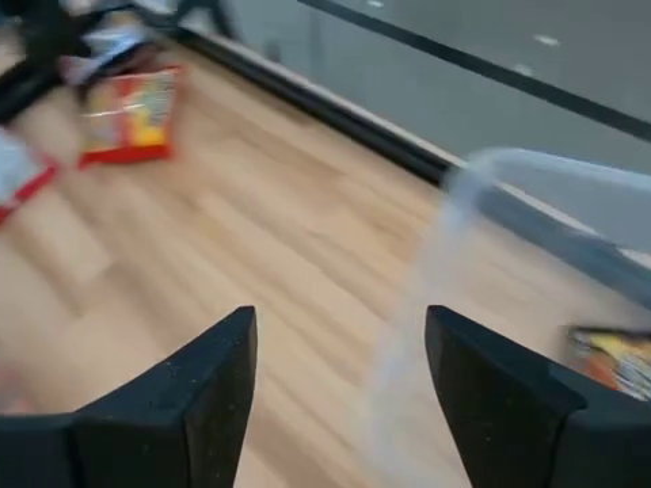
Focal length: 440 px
How far apart are the point at (301, 121) and the point at (495, 44) in real space, point to point?
A: 0.684 meters B: 2.357 meters C: 1.033 meters D: 1.560 meters
D

What distance is there between the point at (186, 42) and the point at (297, 164)?
A: 0.476 meters B: 0.087 meters C: 0.270 meters D: 0.153 meters
C

Please report the distance between the lens and the point at (208, 355).
A: 0.153 meters B: 0.076 meters
B

Say how far the point at (208, 355) is from the point at (2, 163).
A: 0.566 meters B: 0.097 meters C: 0.174 meters D: 0.314 meters
A

What depth would a depth sensor at the camera report for the point at (231, 351)?
A: 0.079 meters B: 0.116 meters
A

Would the point at (495, 44) be more than 2.2 meters from the camera in this shot?
A: No B: Yes
A

Figure out whether the point at (297, 164) or the point at (186, 42) is nearer the camera.
A: the point at (186, 42) B: the point at (297, 164)
B

